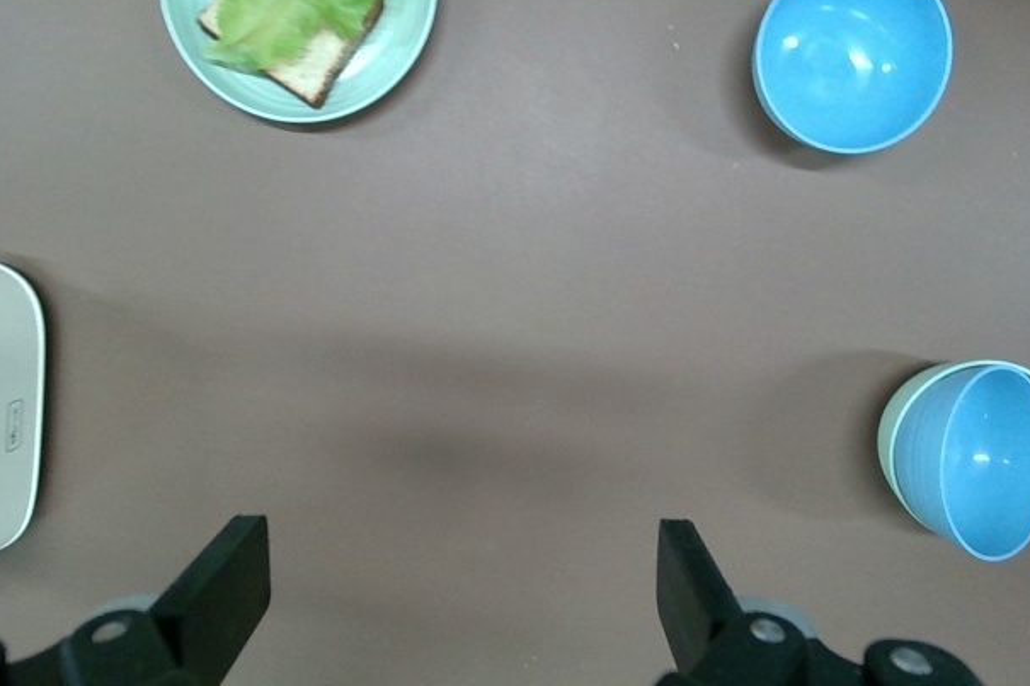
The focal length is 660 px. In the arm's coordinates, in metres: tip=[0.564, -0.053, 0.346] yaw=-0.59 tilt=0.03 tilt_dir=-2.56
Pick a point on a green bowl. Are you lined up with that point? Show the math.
Green bowl: at (889, 445)
Where the gripper would land: (499, 313)
Gap right in the image ≈ 0.285 m
Gap up in the image ≈ -0.095 m
Image right, in the arm's axes = (cos(yaw), sin(yaw)) = (cos(-0.59), sin(-0.59)) = (0.831, -0.556)
Image up, in the arm's axes = (-sin(yaw), cos(yaw)) = (0.556, 0.831)
Move = gap right × image right + gap up × image up = 0.285 × (0.831, -0.556) + (-0.095) × (0.556, 0.831) = (0.184, -0.237) m
Target = tip + move = (0.564, -0.053) + (0.184, -0.237) = (0.748, -0.290) m
Distance to move = √(0.184² + (-0.237)²) = 0.300 m
Lined up (within 0.02 m)? 0.300 ≥ 0.02, so no
